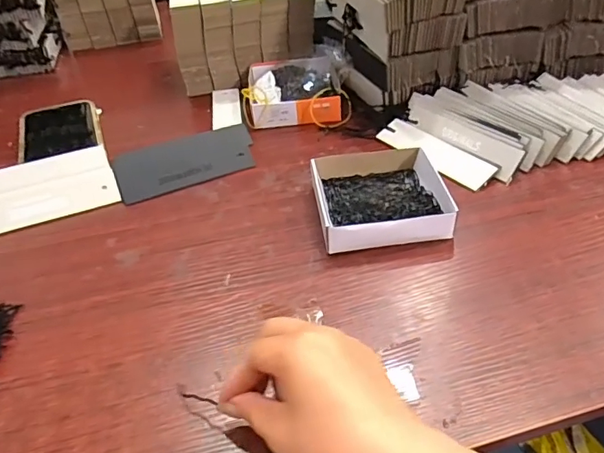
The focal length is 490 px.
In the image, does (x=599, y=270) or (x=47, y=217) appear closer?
(x=599, y=270)

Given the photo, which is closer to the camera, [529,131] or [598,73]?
[529,131]

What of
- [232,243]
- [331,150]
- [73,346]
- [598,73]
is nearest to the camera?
[73,346]

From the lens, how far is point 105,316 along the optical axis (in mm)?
352

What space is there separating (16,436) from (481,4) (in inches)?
20.65

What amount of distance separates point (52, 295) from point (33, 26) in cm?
45.6

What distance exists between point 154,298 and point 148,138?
240 millimetres

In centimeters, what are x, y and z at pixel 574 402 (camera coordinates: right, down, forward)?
(16.0, 10.3, 27.8)

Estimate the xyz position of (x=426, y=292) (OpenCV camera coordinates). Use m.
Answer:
(0.089, 0.047, 0.344)

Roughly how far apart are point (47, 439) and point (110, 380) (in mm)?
44

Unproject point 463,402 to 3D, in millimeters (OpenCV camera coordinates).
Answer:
(95, 104, 283)

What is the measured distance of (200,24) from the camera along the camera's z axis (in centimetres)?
56.1

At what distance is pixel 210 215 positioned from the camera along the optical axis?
431 millimetres

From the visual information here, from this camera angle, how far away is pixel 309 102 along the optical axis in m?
0.521

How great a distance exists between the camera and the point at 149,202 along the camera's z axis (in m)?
0.450

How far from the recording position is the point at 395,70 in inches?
19.90

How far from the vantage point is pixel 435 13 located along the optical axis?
0.470 m

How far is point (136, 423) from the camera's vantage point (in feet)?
0.956

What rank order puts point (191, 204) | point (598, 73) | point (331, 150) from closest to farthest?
point (191, 204)
point (331, 150)
point (598, 73)

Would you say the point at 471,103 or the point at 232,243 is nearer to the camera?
the point at 232,243

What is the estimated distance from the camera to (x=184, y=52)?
577mm

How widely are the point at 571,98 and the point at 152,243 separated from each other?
438 mm

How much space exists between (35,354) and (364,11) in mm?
419
